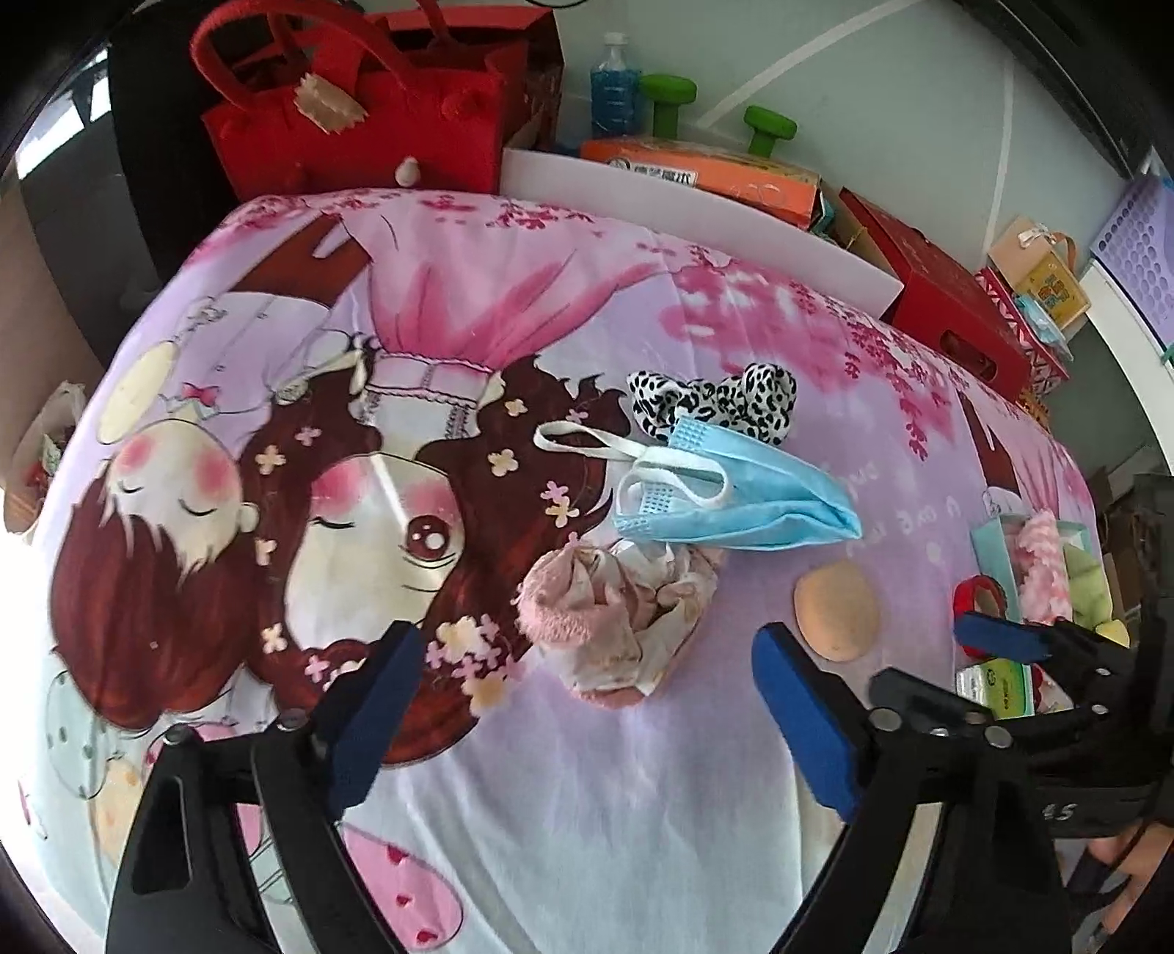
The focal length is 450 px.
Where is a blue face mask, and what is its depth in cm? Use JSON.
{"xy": [742, 507], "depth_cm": 14.6}
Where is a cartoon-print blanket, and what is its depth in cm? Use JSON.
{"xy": [514, 808], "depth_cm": 13.3}
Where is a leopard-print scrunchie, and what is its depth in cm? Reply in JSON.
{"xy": [727, 401], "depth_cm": 19.2}
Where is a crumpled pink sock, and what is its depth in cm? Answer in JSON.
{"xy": [617, 617], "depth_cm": 11.7}
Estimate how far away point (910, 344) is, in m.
0.344
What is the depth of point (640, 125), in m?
0.433
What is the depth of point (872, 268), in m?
0.330
